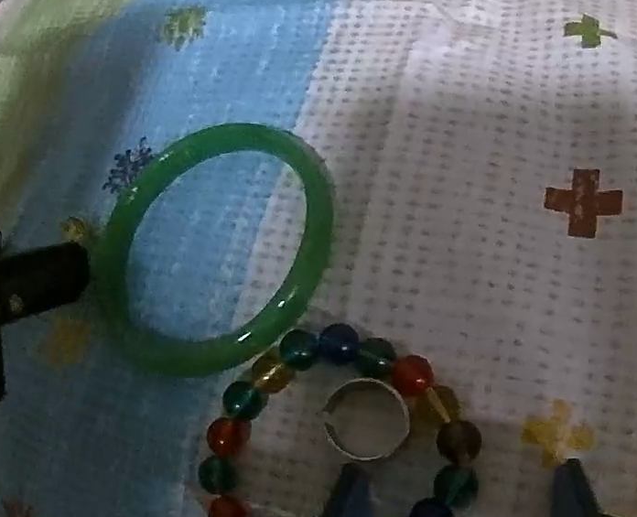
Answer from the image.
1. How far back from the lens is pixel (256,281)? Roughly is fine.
It's about 0.15 m away.
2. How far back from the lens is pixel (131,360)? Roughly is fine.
It's about 0.15 m away.
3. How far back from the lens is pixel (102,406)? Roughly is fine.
It's about 0.15 m away.
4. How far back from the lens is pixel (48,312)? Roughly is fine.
It's about 0.17 m away.
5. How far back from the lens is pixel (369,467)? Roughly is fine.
It's about 0.12 m away.
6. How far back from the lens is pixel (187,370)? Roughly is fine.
It's about 0.14 m away.
